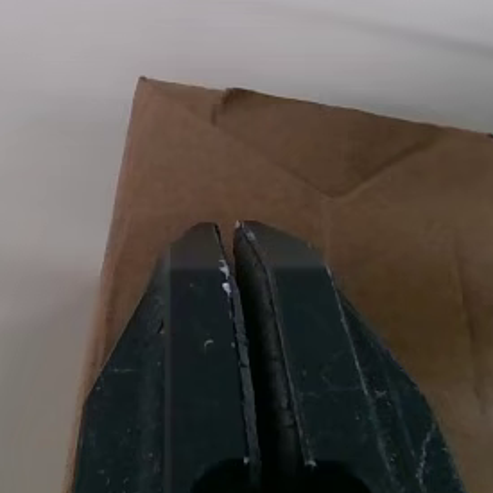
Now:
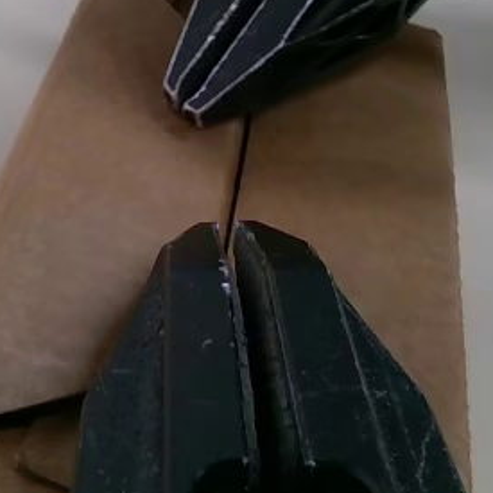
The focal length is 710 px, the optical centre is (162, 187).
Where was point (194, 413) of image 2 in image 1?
on the gripper
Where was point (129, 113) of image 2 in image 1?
hidden
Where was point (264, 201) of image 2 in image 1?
hidden
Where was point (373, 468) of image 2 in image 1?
on the gripper
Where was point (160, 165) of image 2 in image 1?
hidden
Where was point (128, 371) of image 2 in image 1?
on the gripper
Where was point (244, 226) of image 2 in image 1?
on the gripper
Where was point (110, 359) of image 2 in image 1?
on the gripper
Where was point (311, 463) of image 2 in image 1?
on the gripper
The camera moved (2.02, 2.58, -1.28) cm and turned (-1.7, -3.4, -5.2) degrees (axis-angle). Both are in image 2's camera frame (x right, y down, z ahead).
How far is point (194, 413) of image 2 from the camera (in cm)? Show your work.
Same point in image 1: it moves with the camera, so can't triangulate
Depth by eye ~ 5.9 cm
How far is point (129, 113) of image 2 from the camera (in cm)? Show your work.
Same point in image 1: hidden, so can't triangulate
Depth by eye ~ 11.3 cm
